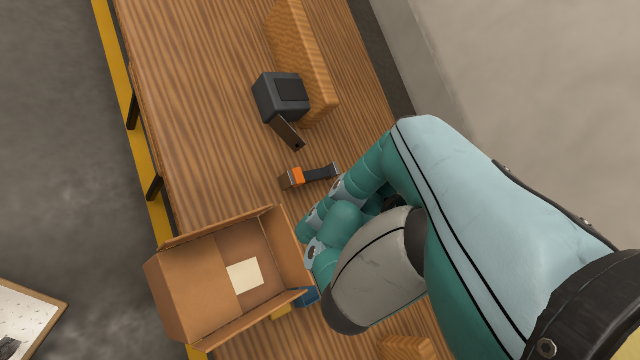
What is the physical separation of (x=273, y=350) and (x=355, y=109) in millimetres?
952

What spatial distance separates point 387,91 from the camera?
9.381ft

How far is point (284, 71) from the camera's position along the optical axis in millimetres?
1153

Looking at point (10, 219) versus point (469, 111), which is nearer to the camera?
point (10, 219)

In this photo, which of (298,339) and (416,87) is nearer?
(298,339)

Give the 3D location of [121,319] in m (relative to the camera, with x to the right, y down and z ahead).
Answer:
(-0.796, 0.560, 1.284)

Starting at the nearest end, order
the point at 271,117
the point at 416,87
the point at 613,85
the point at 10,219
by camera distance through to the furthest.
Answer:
the point at 271,117 → the point at 10,219 → the point at 613,85 → the point at 416,87

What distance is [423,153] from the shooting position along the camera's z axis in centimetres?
11.0

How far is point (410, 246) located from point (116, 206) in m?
1.597

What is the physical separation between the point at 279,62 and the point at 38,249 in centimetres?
114.9

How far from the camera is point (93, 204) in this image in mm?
1354

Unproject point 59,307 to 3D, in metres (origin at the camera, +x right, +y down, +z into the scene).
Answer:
(-0.868, 0.425, 1.066)

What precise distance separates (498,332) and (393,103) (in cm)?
294.3

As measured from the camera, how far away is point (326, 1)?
149.6 centimetres

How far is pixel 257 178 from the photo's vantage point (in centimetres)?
99.0

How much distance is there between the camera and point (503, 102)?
2.485 m

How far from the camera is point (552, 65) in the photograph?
7.254 ft

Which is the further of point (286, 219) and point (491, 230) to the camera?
point (286, 219)

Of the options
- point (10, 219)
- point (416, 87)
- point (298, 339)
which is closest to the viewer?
point (298, 339)

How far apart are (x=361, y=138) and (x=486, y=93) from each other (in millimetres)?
1780

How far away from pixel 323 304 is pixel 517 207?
7.8 centimetres

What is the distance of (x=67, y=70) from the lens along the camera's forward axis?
4.796ft

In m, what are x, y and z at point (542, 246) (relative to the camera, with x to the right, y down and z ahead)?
(0.047, 0.014, 0.068)
